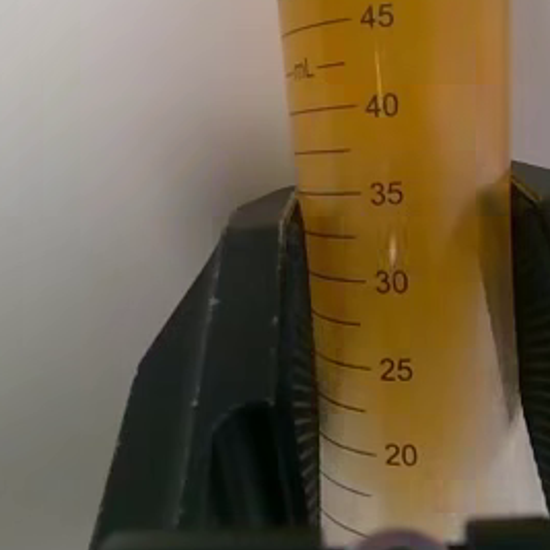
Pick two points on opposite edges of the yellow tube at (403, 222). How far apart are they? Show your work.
Actual size ≈ 2.2 cm
Endpoints: (308, 232), (507, 213)
Size in the image = √((507 − 308)² + (232 − 213)²) = 200 px
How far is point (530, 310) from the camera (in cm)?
8.5
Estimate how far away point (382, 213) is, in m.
0.084
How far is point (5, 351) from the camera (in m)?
0.100
